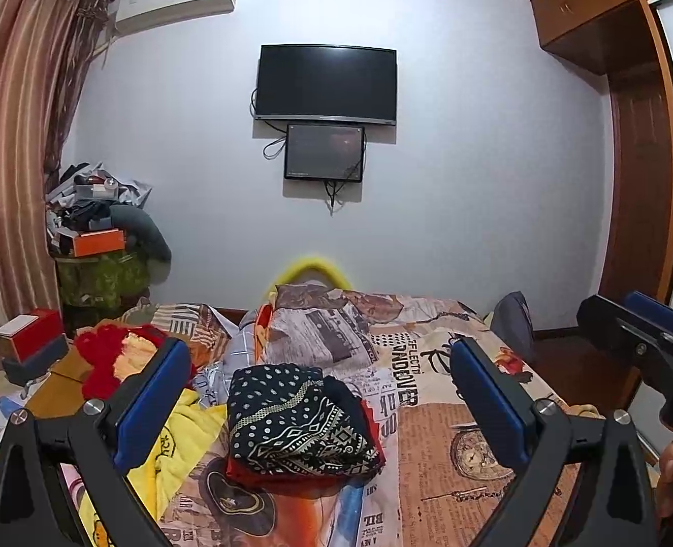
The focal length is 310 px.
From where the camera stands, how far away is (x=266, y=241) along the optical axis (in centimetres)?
166.7

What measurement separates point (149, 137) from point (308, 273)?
1.261m

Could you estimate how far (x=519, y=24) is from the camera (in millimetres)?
1290

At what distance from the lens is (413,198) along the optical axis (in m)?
1.614

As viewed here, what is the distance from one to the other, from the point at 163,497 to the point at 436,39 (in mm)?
2122

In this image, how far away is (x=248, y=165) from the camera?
1.552 m

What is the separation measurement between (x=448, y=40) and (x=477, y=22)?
0.297 m

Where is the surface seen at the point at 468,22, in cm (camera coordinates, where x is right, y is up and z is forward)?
(83.9, 150.1, 130.8)

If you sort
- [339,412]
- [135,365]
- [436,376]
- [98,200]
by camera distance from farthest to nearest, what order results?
1. [98,200]
2. [436,376]
3. [135,365]
4. [339,412]

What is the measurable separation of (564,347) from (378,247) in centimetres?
155.7

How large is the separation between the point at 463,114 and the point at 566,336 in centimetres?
177.6

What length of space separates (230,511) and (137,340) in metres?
0.458

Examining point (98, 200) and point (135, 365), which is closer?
point (135, 365)

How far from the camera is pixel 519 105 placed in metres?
1.460

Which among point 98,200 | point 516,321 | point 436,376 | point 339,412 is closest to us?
point 339,412

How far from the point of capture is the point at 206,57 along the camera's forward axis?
1.359 meters

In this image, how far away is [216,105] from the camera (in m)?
1.448

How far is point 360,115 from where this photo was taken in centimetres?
142.5

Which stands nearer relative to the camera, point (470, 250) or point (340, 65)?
point (340, 65)

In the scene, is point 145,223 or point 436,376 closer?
point 436,376

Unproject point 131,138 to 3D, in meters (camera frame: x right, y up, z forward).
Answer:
(-1.248, 0.804, 1.469)

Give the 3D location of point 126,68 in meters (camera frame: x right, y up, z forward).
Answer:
(-1.340, 1.291, 1.329)

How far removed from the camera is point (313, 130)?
143.8 centimetres
